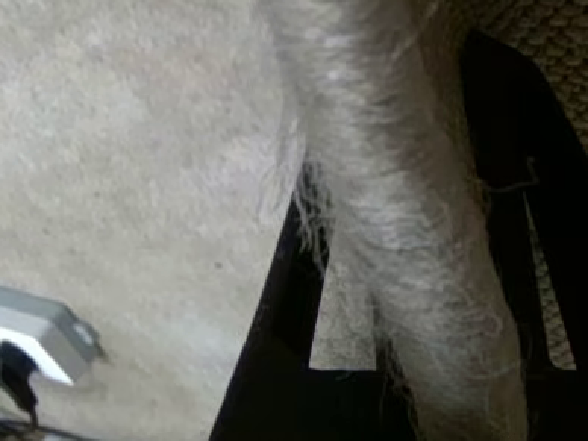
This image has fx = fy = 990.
Prompt: How much distance separates the camera from the spot at column 232, row 247? Use millimetres.
Response: Somewhere near 483 mm.

Prompt: distance camera the spot at column 108, row 326
Use millimetres.
Response: About 640 mm from the camera.

Prompt: Along the viewing direction, how far away is the spot at column 121, row 264? Use millimetres.
Response: It's 559 mm away.

Prompt: 950 mm: is the spot at column 64, row 353 farther than that from the camera?
Response: no

